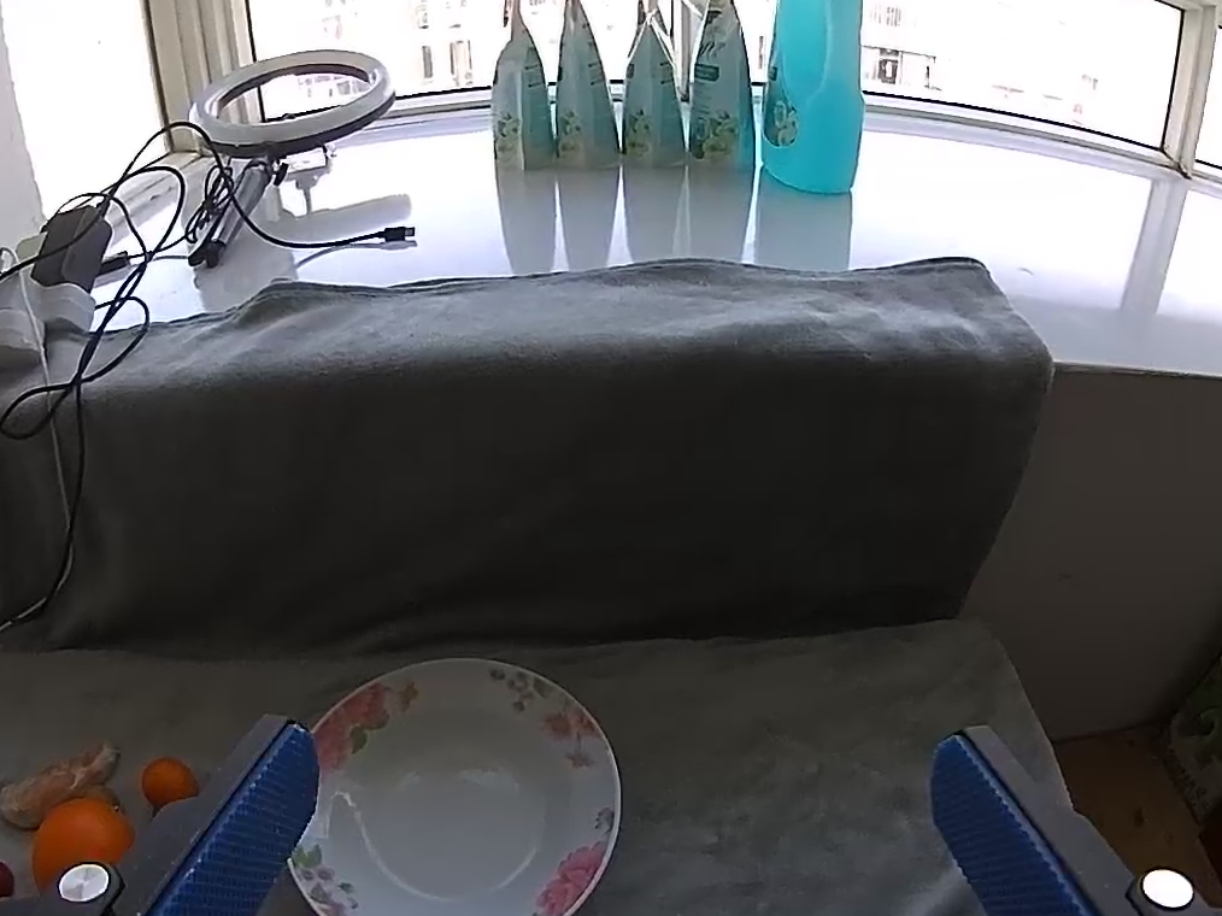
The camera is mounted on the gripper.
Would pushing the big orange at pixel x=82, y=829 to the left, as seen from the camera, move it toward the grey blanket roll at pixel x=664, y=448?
no
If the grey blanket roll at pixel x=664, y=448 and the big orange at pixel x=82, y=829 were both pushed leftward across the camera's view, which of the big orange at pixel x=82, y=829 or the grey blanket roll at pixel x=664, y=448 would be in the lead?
the big orange
